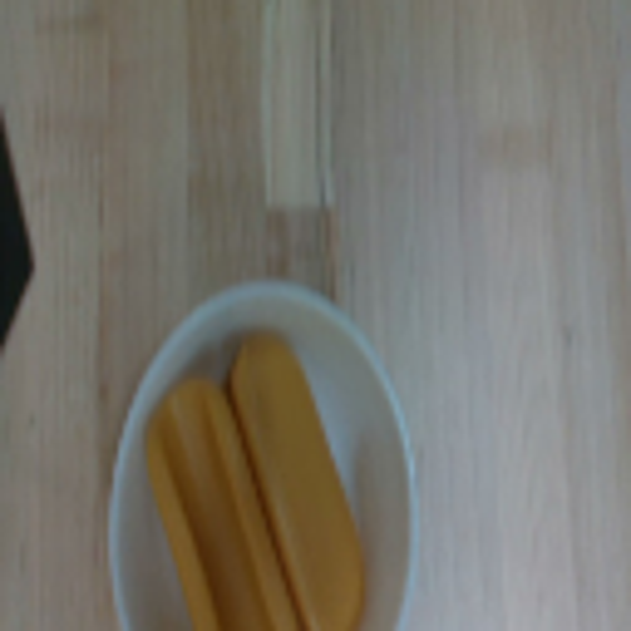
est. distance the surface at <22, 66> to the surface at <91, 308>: 0.108 meters
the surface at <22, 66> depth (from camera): 0.336 meters
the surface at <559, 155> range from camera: 0.339 meters
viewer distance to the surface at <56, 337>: 0.323 meters
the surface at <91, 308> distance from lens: 0.325 meters
